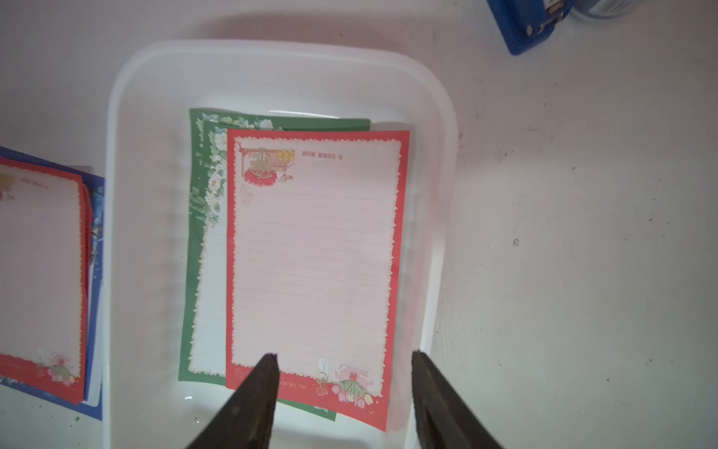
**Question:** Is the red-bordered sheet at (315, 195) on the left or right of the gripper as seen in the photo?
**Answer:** Left.

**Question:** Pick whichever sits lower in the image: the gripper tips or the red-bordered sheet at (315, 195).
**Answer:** The gripper tips.

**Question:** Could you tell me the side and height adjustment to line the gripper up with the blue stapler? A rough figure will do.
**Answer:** Right by 14 centimetres, then up by 13 centimetres.

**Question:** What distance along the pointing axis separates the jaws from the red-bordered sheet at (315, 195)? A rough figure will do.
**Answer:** Roughly 17 centimetres.

